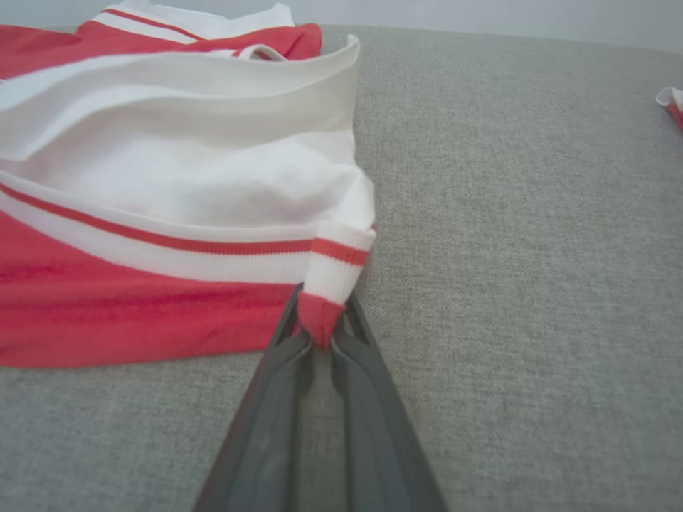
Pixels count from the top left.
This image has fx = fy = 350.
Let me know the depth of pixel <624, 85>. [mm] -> 224
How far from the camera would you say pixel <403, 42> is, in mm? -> 257
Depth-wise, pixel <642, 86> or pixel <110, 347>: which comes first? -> pixel <110, 347>
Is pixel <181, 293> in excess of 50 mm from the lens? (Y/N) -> Y.
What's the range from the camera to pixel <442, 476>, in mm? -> 79
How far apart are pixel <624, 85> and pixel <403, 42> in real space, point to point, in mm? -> 145
